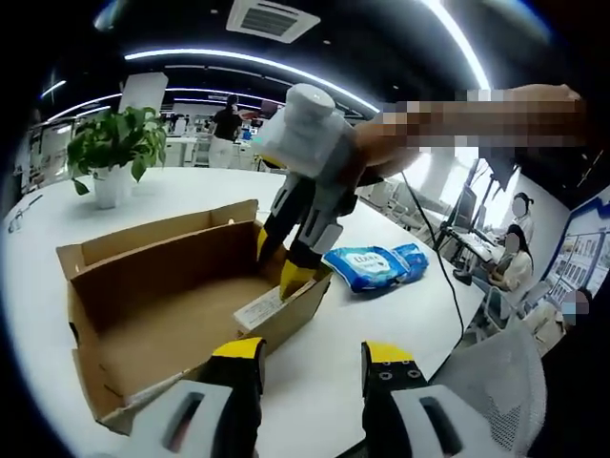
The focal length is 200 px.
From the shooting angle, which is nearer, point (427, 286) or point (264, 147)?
point (264, 147)

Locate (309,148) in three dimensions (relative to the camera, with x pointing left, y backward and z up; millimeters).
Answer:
(4, -139, 76)

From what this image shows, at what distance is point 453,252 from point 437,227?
0.336 meters

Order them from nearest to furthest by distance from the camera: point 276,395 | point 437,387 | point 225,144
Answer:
point 437,387 < point 276,395 < point 225,144

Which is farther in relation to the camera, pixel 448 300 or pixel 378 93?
pixel 378 93

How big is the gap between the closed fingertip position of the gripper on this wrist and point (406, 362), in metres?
0.066

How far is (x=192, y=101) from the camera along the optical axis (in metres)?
3.925

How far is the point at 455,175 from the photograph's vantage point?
135.20 inches

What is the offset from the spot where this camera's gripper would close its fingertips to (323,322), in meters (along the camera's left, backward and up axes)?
(-0.017, -0.161, -0.060)

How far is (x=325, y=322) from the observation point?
286 millimetres

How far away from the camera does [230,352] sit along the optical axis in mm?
74

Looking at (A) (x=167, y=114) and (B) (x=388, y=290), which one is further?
(A) (x=167, y=114)

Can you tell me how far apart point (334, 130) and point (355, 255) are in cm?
31.1

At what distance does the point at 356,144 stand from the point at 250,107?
6.438m

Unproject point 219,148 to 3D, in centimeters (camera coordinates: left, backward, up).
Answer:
(128.1, -227.1, 135.1)

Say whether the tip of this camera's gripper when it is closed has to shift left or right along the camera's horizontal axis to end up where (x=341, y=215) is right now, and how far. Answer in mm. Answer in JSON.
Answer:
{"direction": "right", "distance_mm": 29}

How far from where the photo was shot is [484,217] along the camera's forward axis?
1.383 metres

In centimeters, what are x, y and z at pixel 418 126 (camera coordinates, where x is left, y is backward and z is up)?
(-8.8, -13.0, 10.2)

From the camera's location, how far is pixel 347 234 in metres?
0.614

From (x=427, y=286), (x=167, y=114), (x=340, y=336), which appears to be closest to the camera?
(x=340, y=336)

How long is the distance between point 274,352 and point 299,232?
14.8 cm

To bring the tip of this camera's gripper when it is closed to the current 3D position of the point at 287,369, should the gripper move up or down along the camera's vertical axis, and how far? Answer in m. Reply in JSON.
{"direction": "down", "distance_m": 0.091}

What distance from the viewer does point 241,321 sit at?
0.567 ft

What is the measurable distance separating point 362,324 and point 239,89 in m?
6.337

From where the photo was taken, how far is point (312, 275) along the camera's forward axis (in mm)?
207

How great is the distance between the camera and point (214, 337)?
20.5 centimetres

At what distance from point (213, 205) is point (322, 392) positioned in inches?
21.23
